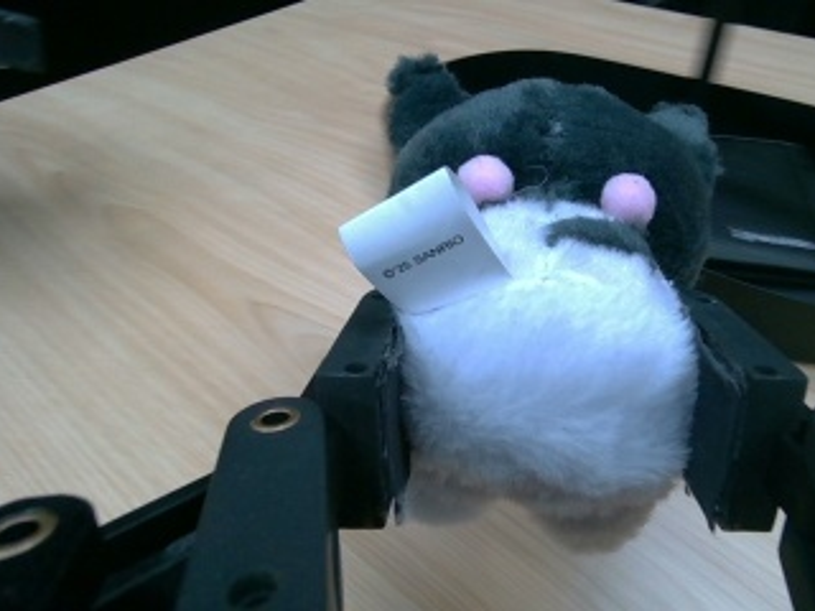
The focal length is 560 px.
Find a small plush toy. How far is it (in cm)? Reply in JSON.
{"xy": [548, 365], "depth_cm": 7.5}
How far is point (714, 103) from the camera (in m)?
0.303
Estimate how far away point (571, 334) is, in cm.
7.5
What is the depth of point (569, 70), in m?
0.347
